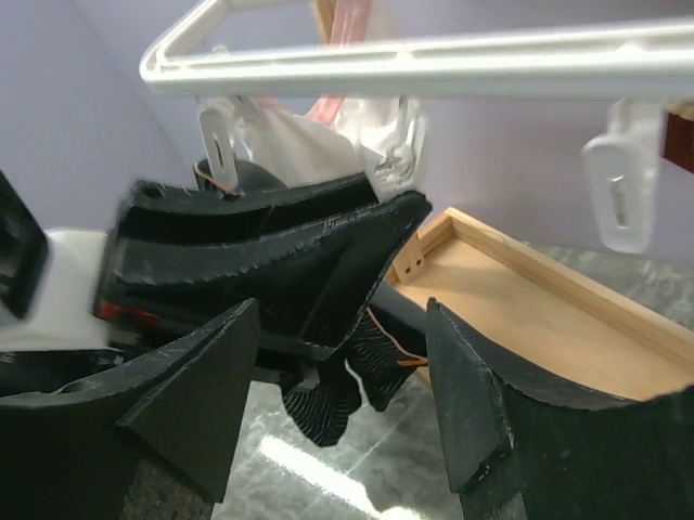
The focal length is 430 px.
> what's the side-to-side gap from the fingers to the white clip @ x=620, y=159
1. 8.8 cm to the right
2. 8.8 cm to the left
1
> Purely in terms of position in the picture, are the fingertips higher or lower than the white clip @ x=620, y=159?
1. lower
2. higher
1
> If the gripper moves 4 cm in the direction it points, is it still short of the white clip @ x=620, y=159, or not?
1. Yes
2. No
2
